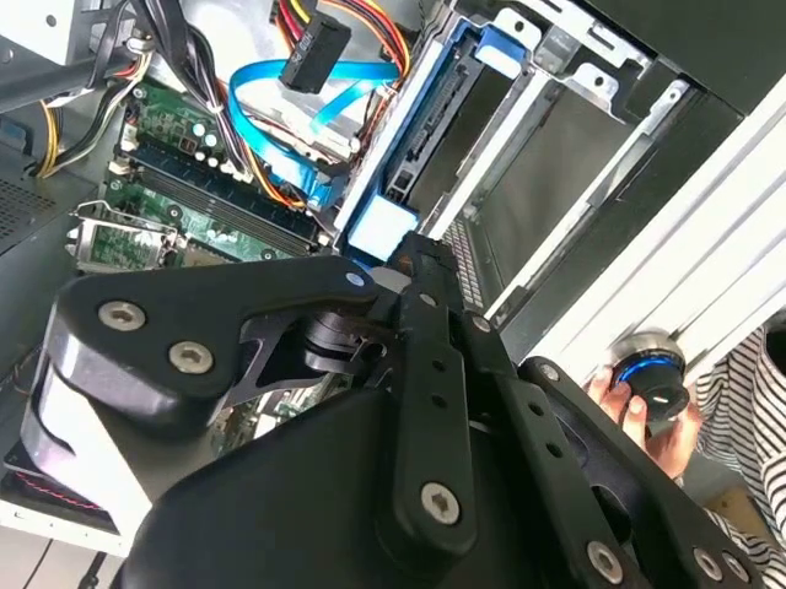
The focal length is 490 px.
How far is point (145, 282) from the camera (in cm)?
8.0
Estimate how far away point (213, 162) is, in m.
0.329
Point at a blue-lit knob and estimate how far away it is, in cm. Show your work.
Pixel: (651, 369)
Edges: (623, 340), (683, 409)
Size in the image = sqrt((683 - 623)^2 + (409 - 340)^2) = 91 px
Real size ≈ 7.4 cm
Distance = focal length * real size / size in the image = 490 * 7.4 / 91 = 39.8 cm
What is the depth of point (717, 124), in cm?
16.7
